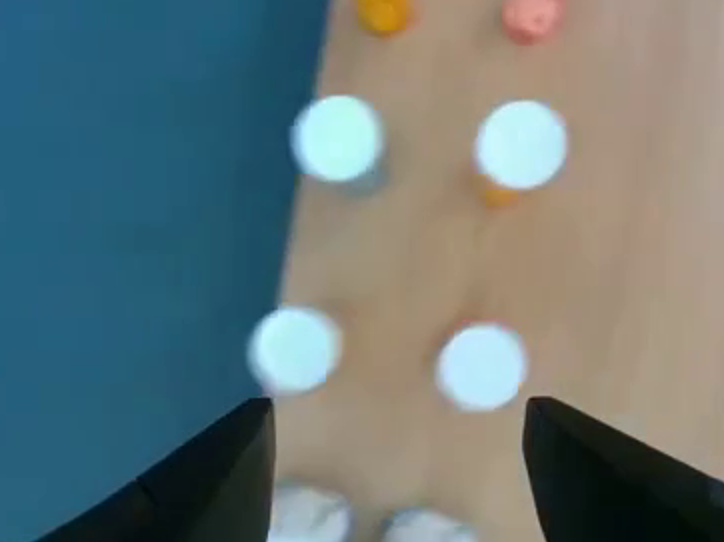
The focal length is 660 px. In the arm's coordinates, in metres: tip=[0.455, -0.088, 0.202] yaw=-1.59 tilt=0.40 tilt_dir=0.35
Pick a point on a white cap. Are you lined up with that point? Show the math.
White cap: at (521, 147)
Going straight down, the gripper lands at: (434, 386)
Offset right in the image ≈ 0.026 m
Offset up in the image ≈ 0.074 m
Image right, in the arm's axes = (cos(yaw), sin(yaw)) = (cos(-1.59), sin(-1.59)) = (-0.019, -1.000)
Image up, in the arm's axes = (-sin(yaw), cos(yaw)) = (1.000, -0.019)
Move = offset right × image right + offset up × image up = 0.026 × (-0.019, -1.000) + 0.074 × (1.000, -0.019) = (0.074, -0.027) m
New position = tip + move = (0.455, -0.088) + (0.074, -0.027) = (0.529, -0.115) m
Distance to move = √(0.074² + (-0.027)²) = 0.079 m
Lined up (within 0.02 m)? 0.079 ≥ 0.02, so no
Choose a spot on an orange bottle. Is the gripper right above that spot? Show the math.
Orange bottle: at (391, 7)
Going straight down, the gripper lands at: (434, 386)
Offset right in the image ≈ -0.018 m
Offset up in the image ≈ 0.136 m
Image right, in the arm's axes = (cos(yaw), sin(yaw)) = (cos(-1.59), sin(-1.59)) = (-0.019, -1.000)
Image up, in the arm's axes = (-sin(yaw), cos(yaw)) = (1.000, -0.019)
Move = offset right × image right + offset up × image up = -0.018 × (-0.019, -1.000) + 0.136 × (1.000, -0.019) = (0.136, 0.015) m
New position = tip + move = (0.455, -0.088) + (0.136, 0.015) = (0.591, -0.073) m
Distance to move = √(0.136² + 0.015²) = 0.137 m
Lined up (within 0.02 m)? 0.137 ≥ 0.02, so no
